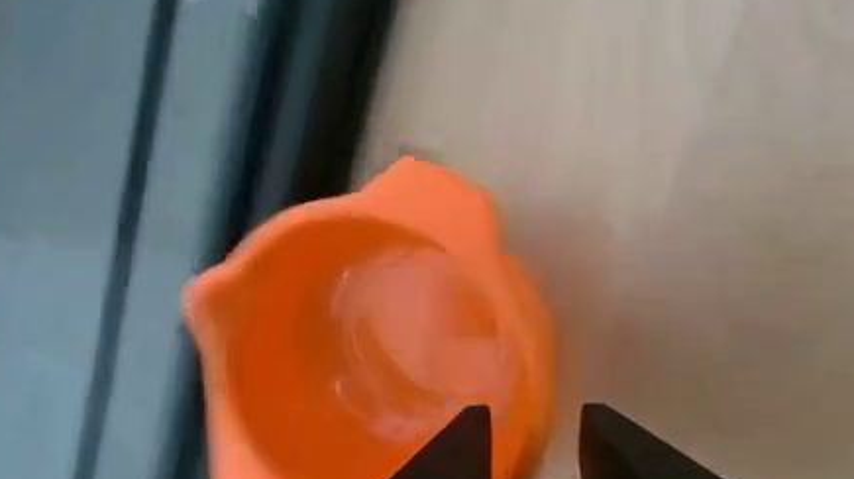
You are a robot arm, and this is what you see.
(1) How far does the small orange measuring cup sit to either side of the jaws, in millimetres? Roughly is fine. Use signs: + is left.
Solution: 33
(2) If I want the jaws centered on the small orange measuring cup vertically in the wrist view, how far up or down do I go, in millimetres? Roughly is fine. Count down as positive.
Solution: -12
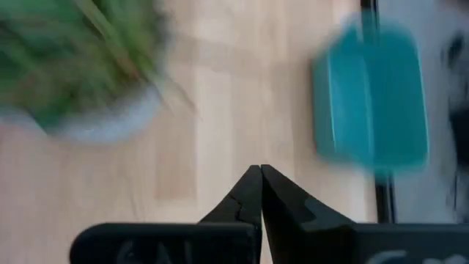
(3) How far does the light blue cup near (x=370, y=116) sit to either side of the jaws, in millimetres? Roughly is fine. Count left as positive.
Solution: -213
